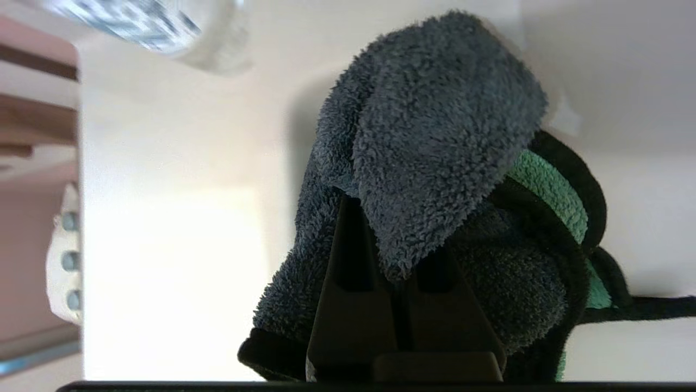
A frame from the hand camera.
Estimate how far from the lens the point at x=658, y=322 is. No need to be exact.

15 cm

How far apart are the point at x=638, y=331 and the point at x=635, y=285 in real space, point to point? No need to be exact.

2 cm

Estimate how far from the lens the point at x=638, y=331 is. No need to be exact.

15 cm

What's the z-distance of the point at x=647, y=316 from the camera? No need to be exact.

15 cm

Along the viewing direction, how far away is the point at x=635, y=285? No need to be exact.

16 cm

